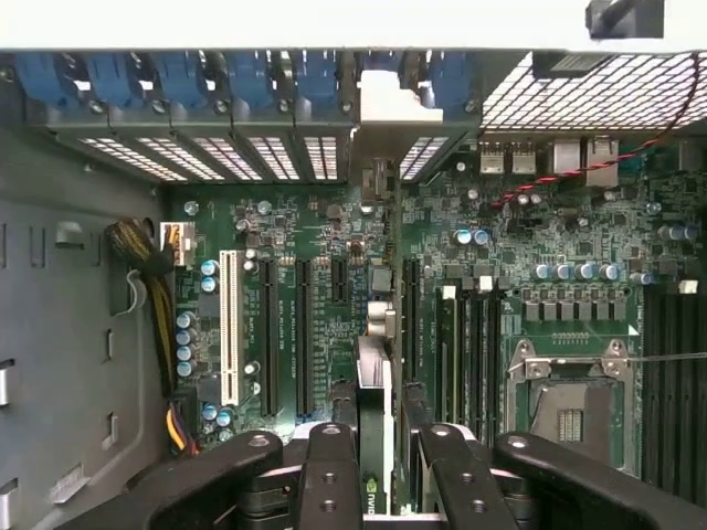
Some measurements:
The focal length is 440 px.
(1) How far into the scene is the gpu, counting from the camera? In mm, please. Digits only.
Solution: 134
